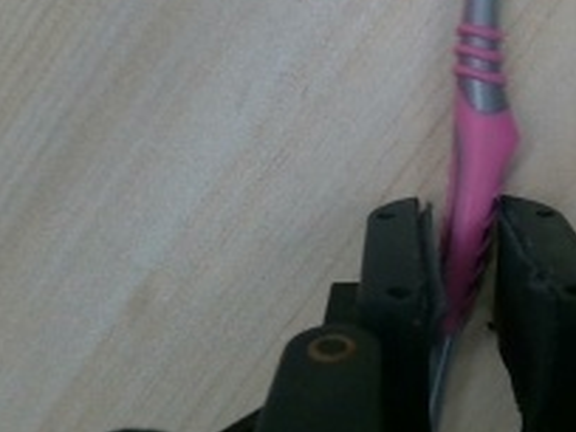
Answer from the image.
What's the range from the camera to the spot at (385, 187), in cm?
Around 11.3 cm.
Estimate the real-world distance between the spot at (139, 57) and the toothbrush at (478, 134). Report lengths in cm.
Around 6.6 cm.
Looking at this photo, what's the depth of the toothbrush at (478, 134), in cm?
Around 10.2 cm.
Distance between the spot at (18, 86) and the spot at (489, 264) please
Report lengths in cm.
Around 9.8 cm.
